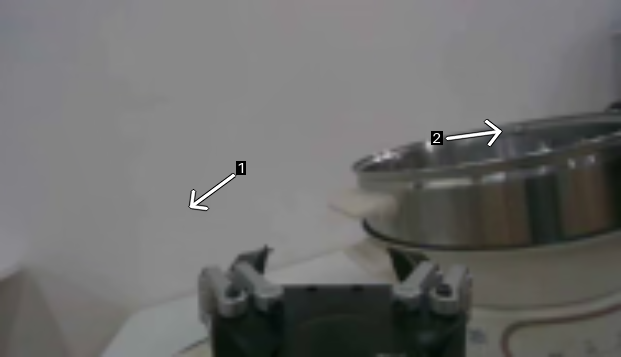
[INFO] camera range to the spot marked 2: 46.0 centimeters
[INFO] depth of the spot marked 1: 65.7 centimeters
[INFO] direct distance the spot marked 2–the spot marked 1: 56.9 centimeters
